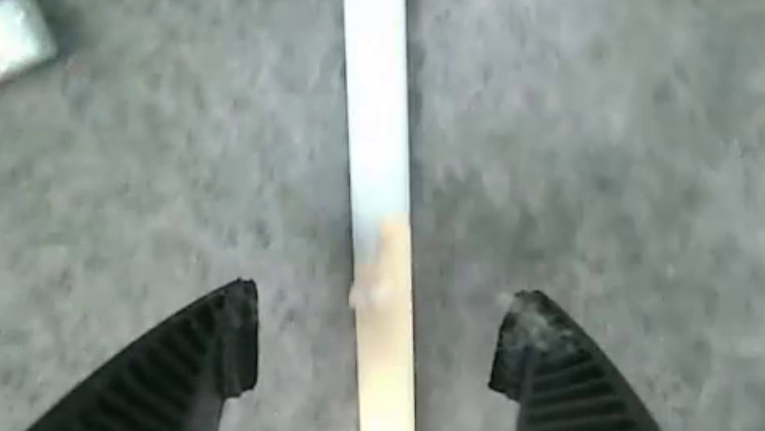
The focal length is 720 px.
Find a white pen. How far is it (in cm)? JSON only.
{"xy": [375, 123], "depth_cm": 14.8}
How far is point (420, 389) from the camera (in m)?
0.164
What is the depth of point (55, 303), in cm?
15.5
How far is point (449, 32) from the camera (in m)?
0.153
